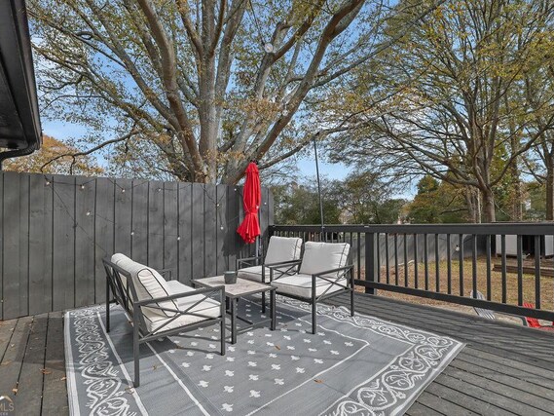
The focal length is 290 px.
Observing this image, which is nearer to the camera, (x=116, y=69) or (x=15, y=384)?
(x=15, y=384)

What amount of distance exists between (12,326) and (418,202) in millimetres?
17457

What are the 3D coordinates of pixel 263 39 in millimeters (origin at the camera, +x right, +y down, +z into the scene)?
(-389, -4621, 7987)

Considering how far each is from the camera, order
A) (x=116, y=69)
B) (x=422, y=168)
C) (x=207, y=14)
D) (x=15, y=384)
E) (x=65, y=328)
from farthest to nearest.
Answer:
(x=422, y=168) > (x=116, y=69) > (x=207, y=14) > (x=65, y=328) > (x=15, y=384)

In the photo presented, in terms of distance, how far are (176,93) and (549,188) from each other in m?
13.5

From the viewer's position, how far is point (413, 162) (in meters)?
12.4

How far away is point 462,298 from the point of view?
353cm

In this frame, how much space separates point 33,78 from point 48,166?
7628 millimetres

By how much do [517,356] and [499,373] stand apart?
1.52 ft

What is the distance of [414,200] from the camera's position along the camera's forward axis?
16885 mm

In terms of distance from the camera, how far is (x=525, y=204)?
58.1 ft

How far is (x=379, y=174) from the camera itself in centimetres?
1304

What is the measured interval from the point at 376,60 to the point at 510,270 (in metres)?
7.64

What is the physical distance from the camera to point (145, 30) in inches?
237

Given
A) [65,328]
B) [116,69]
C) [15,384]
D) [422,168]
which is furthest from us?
[422,168]

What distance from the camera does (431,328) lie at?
3.23 meters

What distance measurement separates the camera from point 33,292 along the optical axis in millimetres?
3583

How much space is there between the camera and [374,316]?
3637 millimetres

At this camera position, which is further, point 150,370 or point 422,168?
point 422,168

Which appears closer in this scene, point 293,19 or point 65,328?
point 65,328

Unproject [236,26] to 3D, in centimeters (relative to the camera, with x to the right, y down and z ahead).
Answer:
(-98, -427, 684)

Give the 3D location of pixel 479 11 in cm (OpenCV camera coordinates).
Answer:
(540, -526, 804)

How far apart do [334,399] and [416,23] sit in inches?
318
